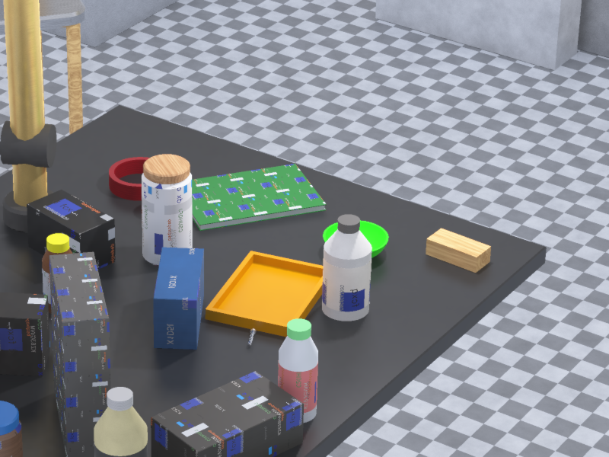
distance from camera to the box @ [231, 422] (centimeters) ... 274
distance from camera to the bottle @ [346, 272] (centimeters) ... 302
distance from camera to the jar @ [166, 205] (centimeters) ... 311
distance from camera to point [491, 361] (centimeters) ... 426
distance from camera to point [406, 78] (centimeters) ... 530
distance from camera to point [137, 49] (centimeters) ... 539
the jar @ [166, 205] to the box @ [231, 422] dist (centimeters) ... 47
farther from camera (point [73, 84] vs point [24, 197]) ... point [73, 84]
